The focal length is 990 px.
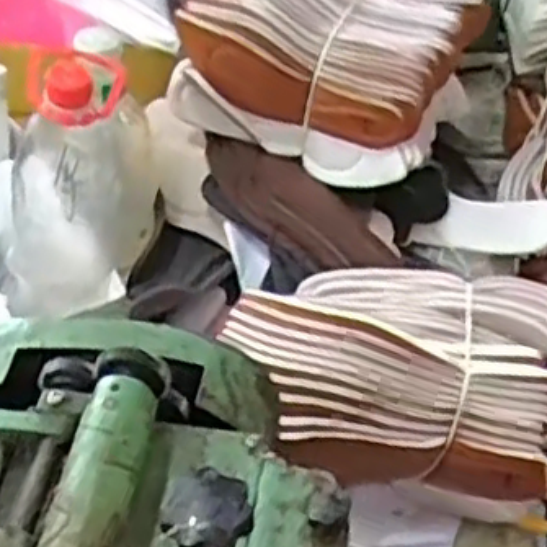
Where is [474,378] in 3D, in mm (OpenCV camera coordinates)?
(141, 73, 690)

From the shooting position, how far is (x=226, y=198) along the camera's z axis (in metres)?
0.95

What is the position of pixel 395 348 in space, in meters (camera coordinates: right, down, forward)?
(0.084, 0.051, 0.675)

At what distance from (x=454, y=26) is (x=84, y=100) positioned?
446mm

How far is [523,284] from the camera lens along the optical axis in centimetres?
79.8

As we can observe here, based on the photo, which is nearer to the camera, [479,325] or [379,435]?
[379,435]

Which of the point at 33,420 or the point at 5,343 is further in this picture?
the point at 5,343

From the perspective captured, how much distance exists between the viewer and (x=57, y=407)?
52.2cm

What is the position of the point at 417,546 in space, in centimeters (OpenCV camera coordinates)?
(10.9, 20.7, 73.8)

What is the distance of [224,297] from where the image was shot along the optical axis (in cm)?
91.8

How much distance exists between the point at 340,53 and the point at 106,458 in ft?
1.81

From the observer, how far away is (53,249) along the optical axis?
810 millimetres

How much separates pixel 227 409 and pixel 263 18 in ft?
1.54

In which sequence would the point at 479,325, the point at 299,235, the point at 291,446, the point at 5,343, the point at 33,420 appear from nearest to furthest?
1. the point at 33,420
2. the point at 5,343
3. the point at 291,446
4. the point at 479,325
5. the point at 299,235

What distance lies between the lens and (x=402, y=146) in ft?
3.05

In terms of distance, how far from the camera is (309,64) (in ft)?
3.06

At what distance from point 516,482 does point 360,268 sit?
0.845 ft

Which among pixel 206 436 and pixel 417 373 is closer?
pixel 206 436

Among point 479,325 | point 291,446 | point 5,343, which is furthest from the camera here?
point 479,325

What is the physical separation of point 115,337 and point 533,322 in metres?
0.38

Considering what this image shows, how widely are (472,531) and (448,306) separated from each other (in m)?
0.18

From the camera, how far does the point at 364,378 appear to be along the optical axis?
67.8 centimetres

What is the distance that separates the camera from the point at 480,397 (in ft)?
2.26
